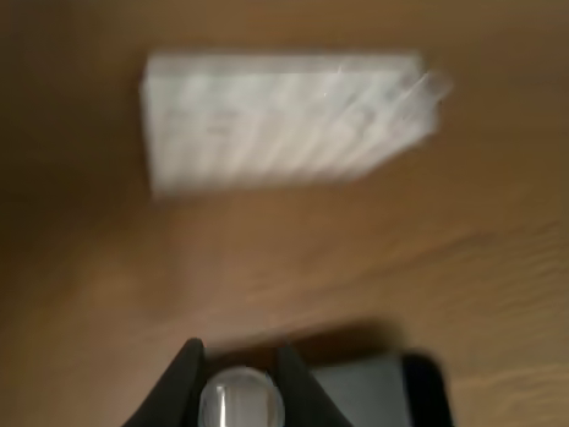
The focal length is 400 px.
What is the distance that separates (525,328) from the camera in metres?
0.368

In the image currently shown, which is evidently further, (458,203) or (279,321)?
(458,203)

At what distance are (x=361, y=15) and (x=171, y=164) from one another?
23.1cm

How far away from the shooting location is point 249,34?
13.54 inches

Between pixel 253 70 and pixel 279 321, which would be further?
pixel 279 321

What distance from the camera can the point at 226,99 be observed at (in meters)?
0.235

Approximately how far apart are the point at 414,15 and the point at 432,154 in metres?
0.141

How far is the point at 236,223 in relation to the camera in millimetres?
313

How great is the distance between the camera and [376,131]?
10.41 inches

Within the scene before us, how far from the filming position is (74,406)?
0.257 metres

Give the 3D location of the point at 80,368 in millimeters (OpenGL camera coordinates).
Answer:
(-143, -110, -262)

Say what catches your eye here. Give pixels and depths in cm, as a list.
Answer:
- black rectangular plastic tray (400,386): 32.5 cm
- rack (282,124): 25.0 cm

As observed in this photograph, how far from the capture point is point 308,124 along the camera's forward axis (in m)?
0.258

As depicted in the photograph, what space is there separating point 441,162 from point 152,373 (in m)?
0.304

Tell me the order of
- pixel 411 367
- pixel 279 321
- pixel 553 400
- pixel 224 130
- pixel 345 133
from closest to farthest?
1. pixel 224 130
2. pixel 345 133
3. pixel 279 321
4. pixel 411 367
5. pixel 553 400

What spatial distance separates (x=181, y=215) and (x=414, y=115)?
18.0 cm

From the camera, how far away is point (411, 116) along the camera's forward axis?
27.1cm

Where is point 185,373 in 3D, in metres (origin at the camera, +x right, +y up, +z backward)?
(-0.019, -0.031, -0.076)
